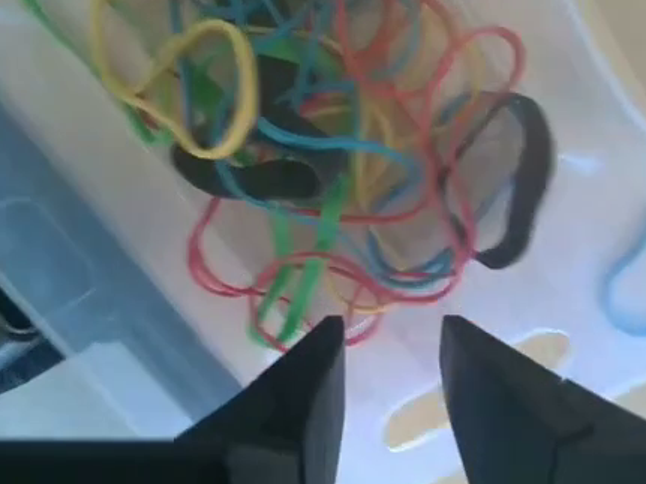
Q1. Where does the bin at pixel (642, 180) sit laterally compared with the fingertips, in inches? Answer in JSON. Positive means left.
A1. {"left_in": -3.6}

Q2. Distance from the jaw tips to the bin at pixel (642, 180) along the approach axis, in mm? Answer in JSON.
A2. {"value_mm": 67}

